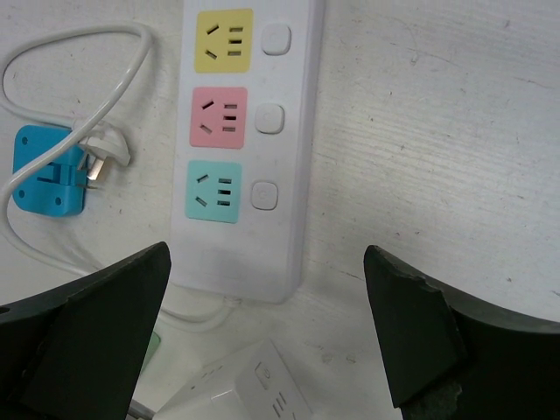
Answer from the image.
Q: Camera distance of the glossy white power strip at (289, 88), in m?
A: 0.18 m
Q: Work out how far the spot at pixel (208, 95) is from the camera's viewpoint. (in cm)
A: 19 cm
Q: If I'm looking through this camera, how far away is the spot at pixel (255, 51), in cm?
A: 18 cm
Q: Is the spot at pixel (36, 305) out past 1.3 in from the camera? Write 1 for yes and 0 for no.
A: 1
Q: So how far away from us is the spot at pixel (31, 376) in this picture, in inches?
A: 3 in
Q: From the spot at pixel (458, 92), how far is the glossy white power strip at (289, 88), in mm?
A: 93 mm
